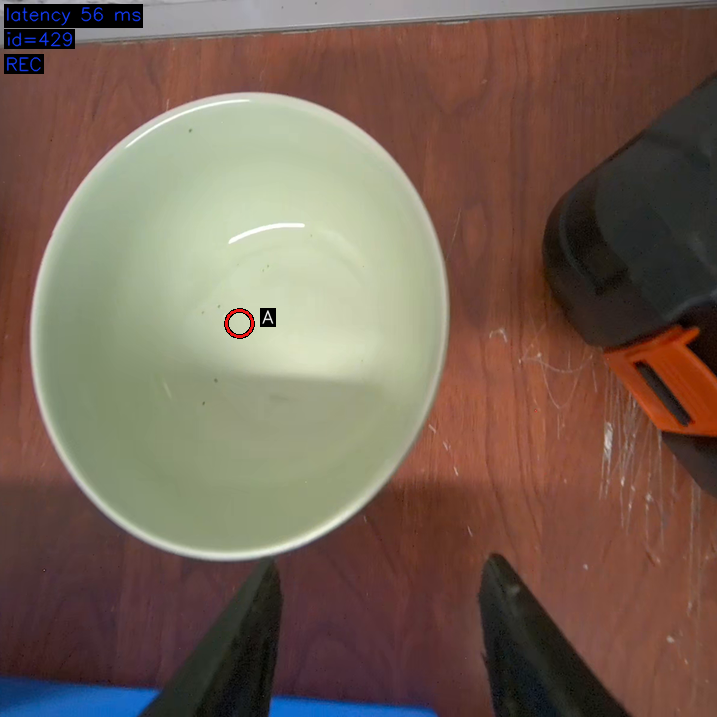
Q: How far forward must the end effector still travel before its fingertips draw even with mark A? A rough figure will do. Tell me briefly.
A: Approx. 129 mm.
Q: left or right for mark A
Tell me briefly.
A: The answer is left.
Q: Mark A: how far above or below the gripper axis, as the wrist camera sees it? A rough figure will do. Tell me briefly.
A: Nudge it 6 mm up.
